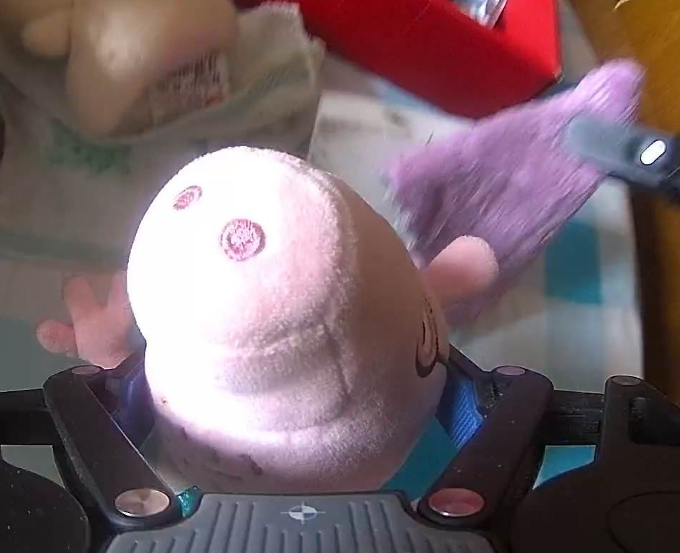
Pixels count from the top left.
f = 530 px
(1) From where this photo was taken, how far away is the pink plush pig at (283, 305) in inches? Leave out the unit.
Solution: 3.1
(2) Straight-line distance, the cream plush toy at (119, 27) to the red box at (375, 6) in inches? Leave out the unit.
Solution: 5.3
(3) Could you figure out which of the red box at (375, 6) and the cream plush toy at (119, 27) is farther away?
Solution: red box
